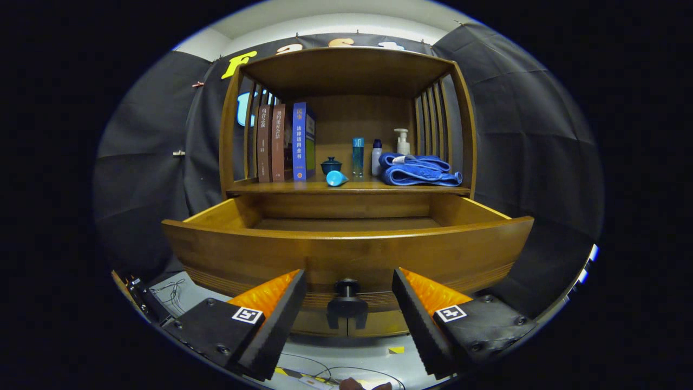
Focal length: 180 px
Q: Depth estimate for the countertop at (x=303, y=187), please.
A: 13.8 inches.
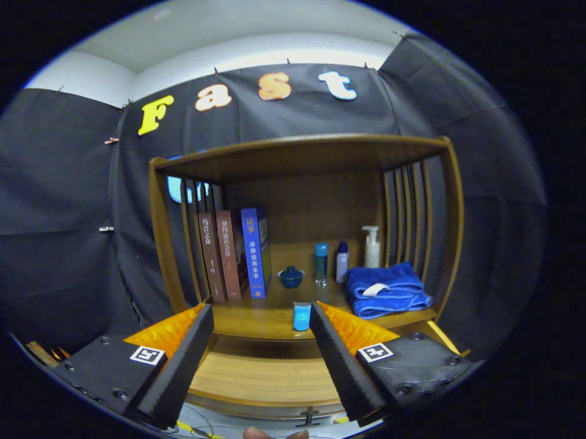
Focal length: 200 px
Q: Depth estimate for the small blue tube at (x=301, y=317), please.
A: 13.6 inches.
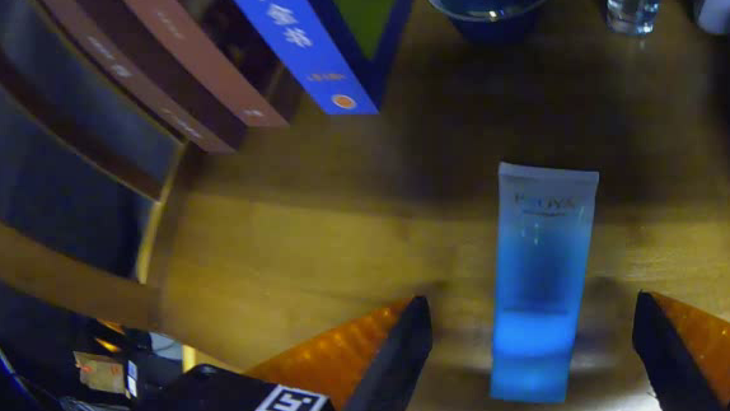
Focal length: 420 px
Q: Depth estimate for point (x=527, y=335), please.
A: 5.7 inches.
